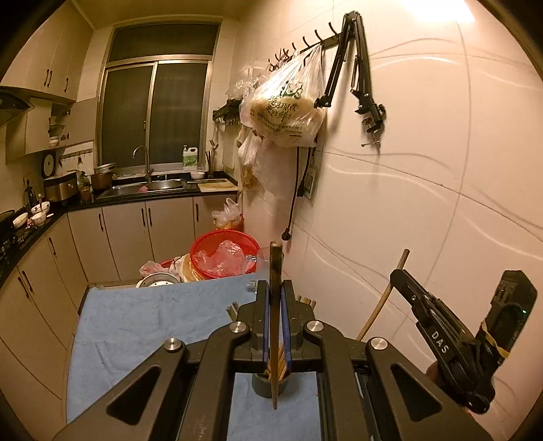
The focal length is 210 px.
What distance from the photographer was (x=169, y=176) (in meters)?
1.737

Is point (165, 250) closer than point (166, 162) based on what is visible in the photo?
Yes

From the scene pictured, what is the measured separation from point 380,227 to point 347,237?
12.6 centimetres

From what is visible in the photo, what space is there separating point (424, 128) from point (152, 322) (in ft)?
2.662

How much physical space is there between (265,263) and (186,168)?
163.1cm

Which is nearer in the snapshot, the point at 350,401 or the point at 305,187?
the point at 350,401

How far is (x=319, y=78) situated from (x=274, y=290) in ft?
2.180

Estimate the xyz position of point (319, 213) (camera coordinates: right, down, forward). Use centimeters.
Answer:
(16.4, -6.3, 68.0)

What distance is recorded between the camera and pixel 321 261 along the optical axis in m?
0.692

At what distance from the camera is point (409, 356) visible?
362mm

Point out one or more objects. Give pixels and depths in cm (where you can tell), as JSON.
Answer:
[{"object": "tiled wall", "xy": [424, 204], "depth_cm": 33.7}, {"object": "red basket", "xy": [222, 253], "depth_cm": 89.6}, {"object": "metal pot", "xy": [158, 280]}, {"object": "blue cloth", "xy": [143, 326], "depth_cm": 45.0}, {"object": "hanging food bag", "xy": [288, 105], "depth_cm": 51.0}, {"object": "dark-tipped wooden chopstick", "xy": [275, 271], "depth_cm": 10.9}]

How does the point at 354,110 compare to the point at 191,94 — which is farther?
the point at 191,94

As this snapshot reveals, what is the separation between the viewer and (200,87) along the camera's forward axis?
160.5cm

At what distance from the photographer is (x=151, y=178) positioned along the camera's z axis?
1.640 m

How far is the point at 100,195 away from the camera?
1.238 metres

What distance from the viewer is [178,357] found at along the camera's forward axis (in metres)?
0.060

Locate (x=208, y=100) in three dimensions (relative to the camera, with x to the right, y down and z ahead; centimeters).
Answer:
(-59.5, -126.1, 163.1)

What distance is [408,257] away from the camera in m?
0.386
